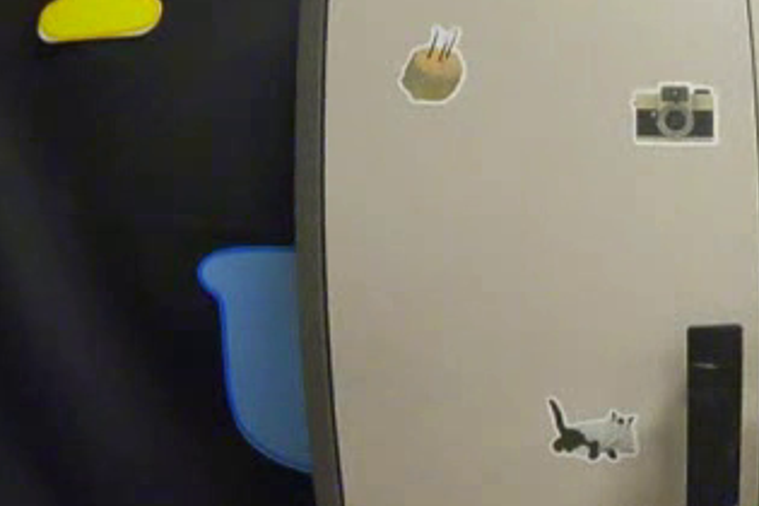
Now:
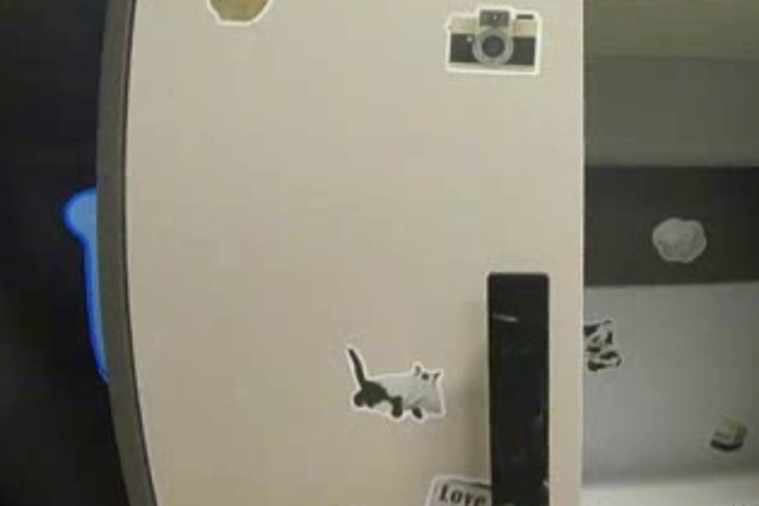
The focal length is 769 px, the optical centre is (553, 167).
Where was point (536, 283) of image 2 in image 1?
[730, 333]
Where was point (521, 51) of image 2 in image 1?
[701, 124]
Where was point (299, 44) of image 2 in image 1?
[491, 121]
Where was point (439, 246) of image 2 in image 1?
[636, 304]
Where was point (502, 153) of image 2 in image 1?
[689, 217]
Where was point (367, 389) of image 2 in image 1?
[565, 435]
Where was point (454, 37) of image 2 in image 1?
[639, 112]
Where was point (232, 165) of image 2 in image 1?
[433, 234]
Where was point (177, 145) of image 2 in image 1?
[376, 217]
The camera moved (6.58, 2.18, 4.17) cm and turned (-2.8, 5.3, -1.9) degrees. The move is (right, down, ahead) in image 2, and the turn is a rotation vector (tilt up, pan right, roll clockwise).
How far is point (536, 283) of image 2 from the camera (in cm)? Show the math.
Match in image 1: (730, 333)
Lens distortion: too large to triangulate
Depth by eye ≈ 38.2 cm
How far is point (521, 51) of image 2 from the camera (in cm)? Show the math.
Match in image 1: (701, 124)
Lens distortion: too large to triangulate
Depth by eye ≈ 42.3 cm
